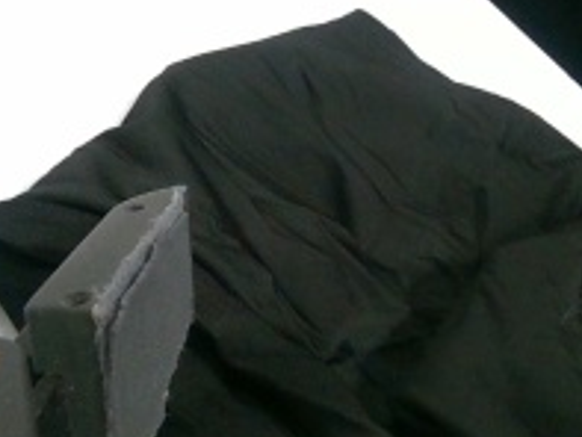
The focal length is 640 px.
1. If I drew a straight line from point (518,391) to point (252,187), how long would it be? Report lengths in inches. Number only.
4.1
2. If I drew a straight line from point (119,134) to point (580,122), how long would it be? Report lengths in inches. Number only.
12.2
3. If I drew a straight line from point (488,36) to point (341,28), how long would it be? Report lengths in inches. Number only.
5.9
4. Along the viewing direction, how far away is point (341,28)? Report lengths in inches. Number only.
11.0
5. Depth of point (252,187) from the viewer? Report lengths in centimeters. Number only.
19.6
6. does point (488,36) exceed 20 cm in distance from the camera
Yes
